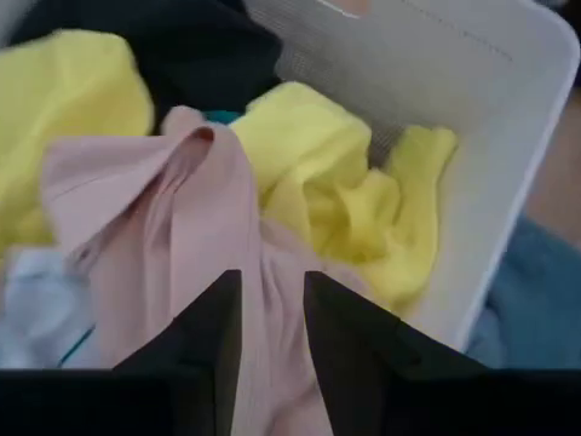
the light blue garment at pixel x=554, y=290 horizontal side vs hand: Right.
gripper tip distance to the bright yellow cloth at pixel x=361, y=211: 125 millimeters.
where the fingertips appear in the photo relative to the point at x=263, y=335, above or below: Above.
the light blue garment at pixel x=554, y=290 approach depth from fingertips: 210 millimeters.
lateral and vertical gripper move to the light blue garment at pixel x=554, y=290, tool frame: Right: 271 millimeters / down: 119 millimeters.
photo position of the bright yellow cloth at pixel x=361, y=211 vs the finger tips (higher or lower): Higher.
